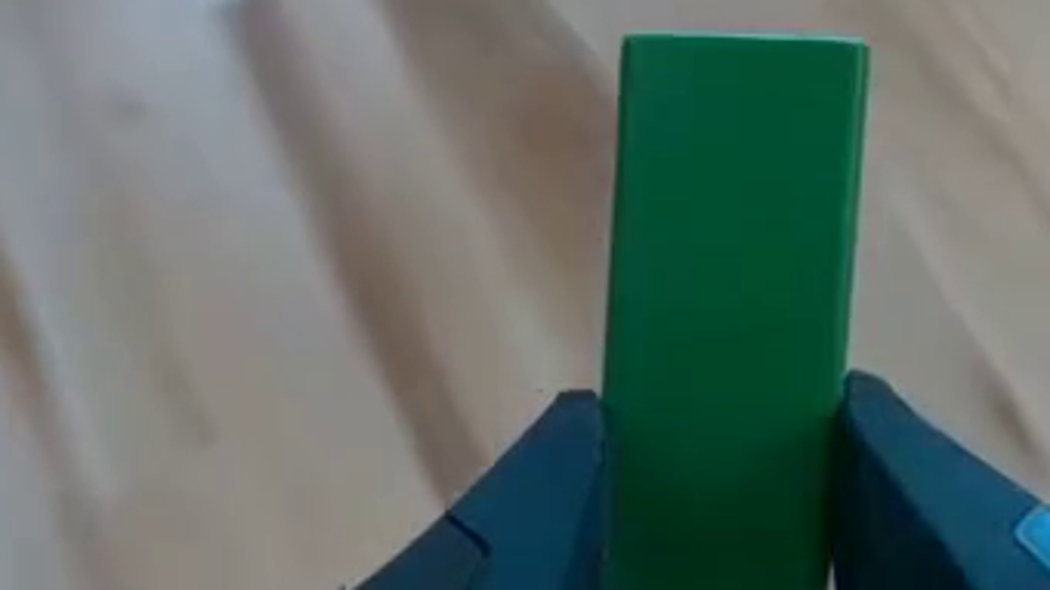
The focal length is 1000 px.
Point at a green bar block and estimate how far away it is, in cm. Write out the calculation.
Position in the image: (739, 103)
Endpoints: (602, 392), (836, 406)
Span in pixels = sqrt((836 - 602)^2 + (406 - 392)^2) = 234 px
Physical span: about 2.4 cm
Depth = focal length * physical span / span in pixels = 1000 * 2.4 / 234 = 10.3 cm
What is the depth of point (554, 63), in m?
0.267
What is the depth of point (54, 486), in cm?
27.4
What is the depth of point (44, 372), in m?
0.282
